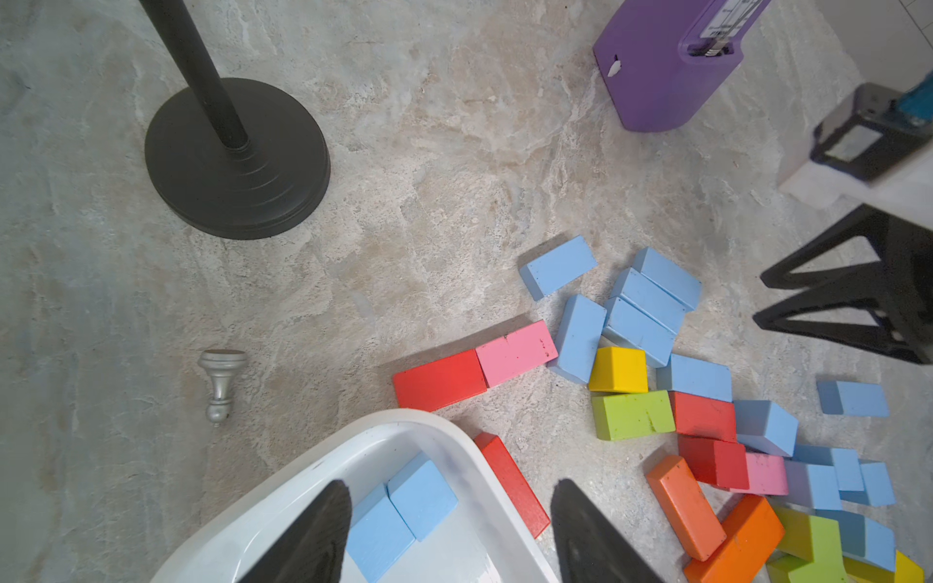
What's the spatial distance between the red block at pixel x=435, y=385 and the light blue building block at pixel x=688, y=375?
Options: 13.8 centimetres | 47.5 centimetres | 20.8 centimetres | 31.4 centimetres
Answer: 20.8 centimetres
What's the overall length of the red block at pixel x=435, y=385?
Options: 5.8 centimetres | 3.3 centimetres
Answer: 5.8 centimetres
Please compare the light blue building block at pixel x=688, y=375 and the red block at pixel x=435, y=385 and say which is nearer to the camera.
Options: the light blue building block | the red block
Answer: the red block
